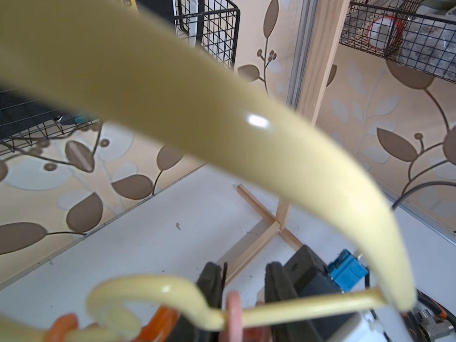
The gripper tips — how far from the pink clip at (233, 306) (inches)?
1.2 inches.
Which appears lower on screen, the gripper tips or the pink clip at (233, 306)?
The pink clip at (233, 306).
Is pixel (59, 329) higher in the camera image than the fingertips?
No.
